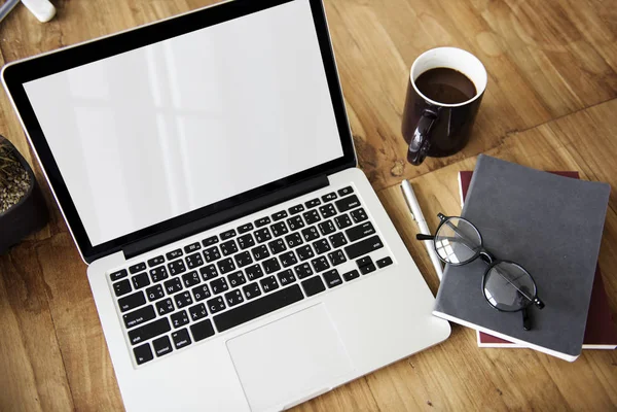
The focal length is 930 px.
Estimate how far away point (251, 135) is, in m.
0.919
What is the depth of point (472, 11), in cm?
111.1
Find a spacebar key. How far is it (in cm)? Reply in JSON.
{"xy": [258, 308], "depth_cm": 90.0}
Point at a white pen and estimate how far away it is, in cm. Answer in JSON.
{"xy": [421, 225], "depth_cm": 95.5}
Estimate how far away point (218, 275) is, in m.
0.911
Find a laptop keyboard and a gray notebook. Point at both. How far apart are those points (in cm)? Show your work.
Laptop keyboard: at (245, 273), depth: about 91.3 cm
Gray notebook: at (536, 245), depth: about 92.0 cm
Offset in the image plane: about 29.0 cm
Depth offset = 92.0 - 91.3 = 0.7 cm
Distance = sqrt(offset in the image plane^2 + depth offset^2) = sqrt(29.0^2 + 0.7^2) = 29.0 cm
